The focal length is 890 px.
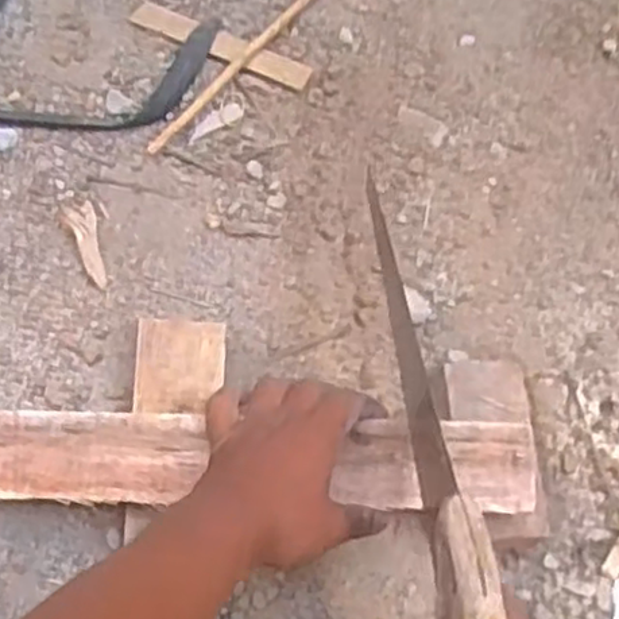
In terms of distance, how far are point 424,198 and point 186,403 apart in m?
0.270

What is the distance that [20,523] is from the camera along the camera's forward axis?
1.891 ft

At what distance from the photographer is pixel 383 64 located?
782mm

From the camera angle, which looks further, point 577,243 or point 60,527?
point 577,243

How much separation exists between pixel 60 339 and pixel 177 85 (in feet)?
0.798

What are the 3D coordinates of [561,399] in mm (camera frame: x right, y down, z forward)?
(177, 66, 666)

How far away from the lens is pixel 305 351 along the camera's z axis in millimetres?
660

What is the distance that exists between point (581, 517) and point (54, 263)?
415mm

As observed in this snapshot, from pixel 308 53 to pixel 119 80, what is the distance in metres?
0.161

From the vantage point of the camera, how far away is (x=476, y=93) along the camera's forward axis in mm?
787

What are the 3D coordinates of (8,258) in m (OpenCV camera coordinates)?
(-0.227, -0.039, 0.654)

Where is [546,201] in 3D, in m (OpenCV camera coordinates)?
(0.185, -0.085, 0.748)

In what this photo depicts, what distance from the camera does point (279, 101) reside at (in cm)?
75.3

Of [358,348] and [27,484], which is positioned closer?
[27,484]

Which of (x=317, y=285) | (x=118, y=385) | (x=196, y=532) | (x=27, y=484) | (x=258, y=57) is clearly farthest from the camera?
(x=258, y=57)

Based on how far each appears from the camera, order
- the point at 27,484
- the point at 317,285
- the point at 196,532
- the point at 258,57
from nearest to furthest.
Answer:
1. the point at 196,532
2. the point at 27,484
3. the point at 317,285
4. the point at 258,57

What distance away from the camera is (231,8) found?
31.41 inches

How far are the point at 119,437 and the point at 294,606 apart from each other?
0.161 m

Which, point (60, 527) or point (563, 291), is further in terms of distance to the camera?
point (563, 291)

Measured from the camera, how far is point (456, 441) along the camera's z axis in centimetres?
56.9

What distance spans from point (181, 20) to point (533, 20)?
1.006 feet

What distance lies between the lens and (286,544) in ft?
1.496

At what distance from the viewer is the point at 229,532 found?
0.409 metres
